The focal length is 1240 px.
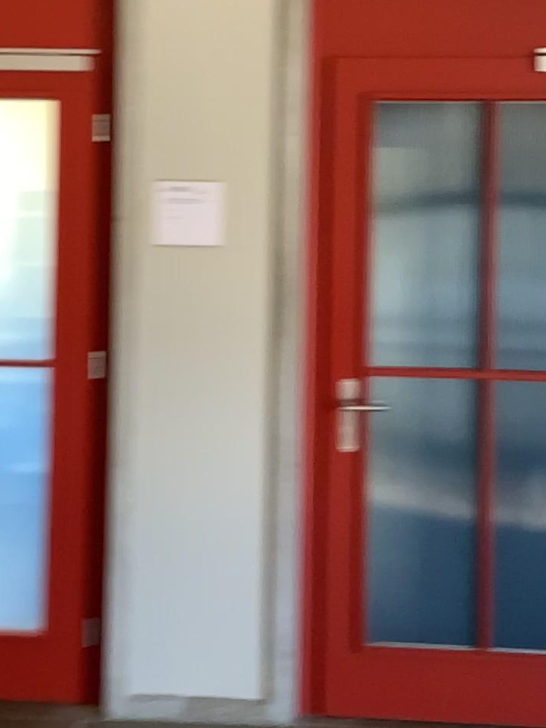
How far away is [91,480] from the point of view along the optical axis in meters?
4.12

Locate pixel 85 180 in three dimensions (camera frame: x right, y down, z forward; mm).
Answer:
(-614, -603, 4021)

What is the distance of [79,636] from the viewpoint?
165 inches

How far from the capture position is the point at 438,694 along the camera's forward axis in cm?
405

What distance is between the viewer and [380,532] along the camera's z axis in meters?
4.06

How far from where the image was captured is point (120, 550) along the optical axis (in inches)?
162

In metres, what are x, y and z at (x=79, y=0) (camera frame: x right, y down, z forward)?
(-0.63, -1.19, 3.96)

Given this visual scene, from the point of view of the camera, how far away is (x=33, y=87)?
4.00 meters

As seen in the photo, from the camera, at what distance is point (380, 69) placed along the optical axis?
389cm

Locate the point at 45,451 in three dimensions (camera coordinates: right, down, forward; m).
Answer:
(-0.75, 0.28, 4.11)

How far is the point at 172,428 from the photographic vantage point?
4.03 m

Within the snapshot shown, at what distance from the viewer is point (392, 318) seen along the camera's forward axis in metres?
3.98

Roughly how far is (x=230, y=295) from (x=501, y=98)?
1064 mm
